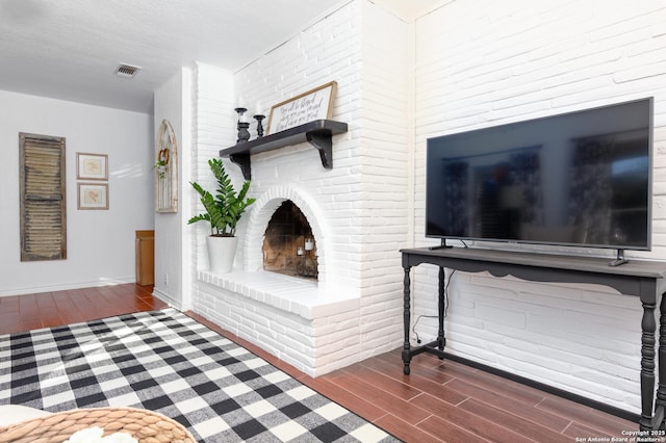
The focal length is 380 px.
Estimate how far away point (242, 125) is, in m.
3.568
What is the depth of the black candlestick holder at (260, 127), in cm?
341.0
